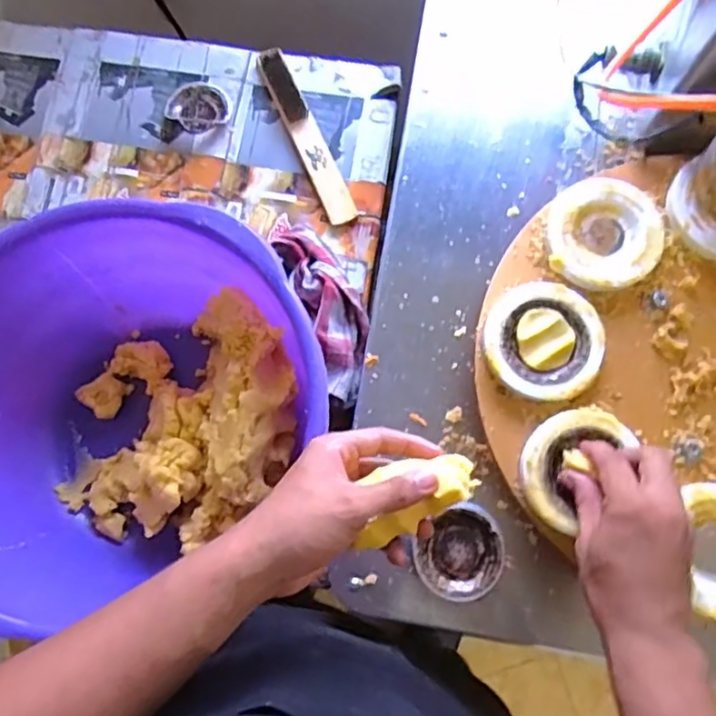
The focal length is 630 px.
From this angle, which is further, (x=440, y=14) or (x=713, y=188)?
(x=440, y=14)

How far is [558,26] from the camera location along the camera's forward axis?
65.7cm

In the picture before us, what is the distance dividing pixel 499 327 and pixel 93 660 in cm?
37.9

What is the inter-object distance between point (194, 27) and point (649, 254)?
74.8 centimetres

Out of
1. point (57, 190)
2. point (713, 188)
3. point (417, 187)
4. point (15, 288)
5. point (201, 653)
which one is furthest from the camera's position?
point (57, 190)

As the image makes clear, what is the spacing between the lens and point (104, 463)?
0.631m

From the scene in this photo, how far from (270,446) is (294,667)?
7.52 inches

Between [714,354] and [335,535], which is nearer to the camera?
[335,535]

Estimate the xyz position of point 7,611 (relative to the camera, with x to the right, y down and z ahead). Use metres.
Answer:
(-0.274, 0.198, 0.494)

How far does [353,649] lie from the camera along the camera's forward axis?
1.681 feet

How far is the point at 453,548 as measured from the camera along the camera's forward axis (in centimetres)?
54.0

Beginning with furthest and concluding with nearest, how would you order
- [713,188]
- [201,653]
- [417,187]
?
[417,187] > [713,188] > [201,653]

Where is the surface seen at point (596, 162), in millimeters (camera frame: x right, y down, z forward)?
(237, -195, 630)

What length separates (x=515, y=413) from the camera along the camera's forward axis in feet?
1.759

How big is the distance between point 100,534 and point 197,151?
420 millimetres

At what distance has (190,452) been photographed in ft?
1.923

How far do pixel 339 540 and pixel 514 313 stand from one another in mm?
255

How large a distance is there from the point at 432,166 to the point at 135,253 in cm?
30.2

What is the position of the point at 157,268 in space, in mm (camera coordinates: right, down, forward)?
(-194, -87, 612)

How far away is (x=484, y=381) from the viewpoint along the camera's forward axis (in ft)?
1.784

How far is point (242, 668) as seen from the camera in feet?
1.366

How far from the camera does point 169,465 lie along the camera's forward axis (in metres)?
0.571

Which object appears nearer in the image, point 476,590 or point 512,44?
point 476,590
